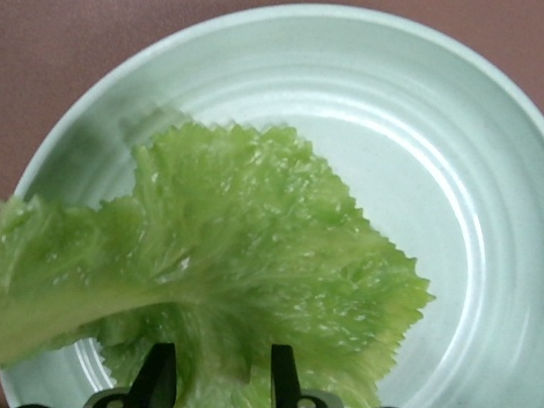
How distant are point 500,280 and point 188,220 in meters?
0.120

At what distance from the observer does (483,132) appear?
0.501 feet

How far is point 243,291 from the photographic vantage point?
136 millimetres

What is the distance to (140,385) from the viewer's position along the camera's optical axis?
12.7cm

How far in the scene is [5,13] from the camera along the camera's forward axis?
0.467 feet

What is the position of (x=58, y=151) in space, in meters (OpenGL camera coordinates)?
(-0.061, 0.015, -0.125)

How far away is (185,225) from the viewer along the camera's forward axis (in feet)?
0.438

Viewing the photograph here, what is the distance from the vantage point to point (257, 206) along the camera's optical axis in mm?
138

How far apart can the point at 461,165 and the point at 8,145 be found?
0.517ft

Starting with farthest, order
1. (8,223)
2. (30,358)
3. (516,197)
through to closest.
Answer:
(516,197) > (30,358) > (8,223)

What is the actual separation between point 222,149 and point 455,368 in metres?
0.128

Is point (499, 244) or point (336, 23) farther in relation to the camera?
point (499, 244)

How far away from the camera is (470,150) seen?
0.516 feet

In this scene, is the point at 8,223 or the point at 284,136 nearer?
the point at 8,223

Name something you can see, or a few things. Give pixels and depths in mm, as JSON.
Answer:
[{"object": "mint green plate", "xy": [478, 167], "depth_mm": 160}, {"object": "lettuce", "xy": [223, 272], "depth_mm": 134}]

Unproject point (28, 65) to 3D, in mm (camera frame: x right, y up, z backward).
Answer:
(-81, 46, -146)

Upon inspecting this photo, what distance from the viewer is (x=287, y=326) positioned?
139 mm

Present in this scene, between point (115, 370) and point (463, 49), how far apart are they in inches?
5.82
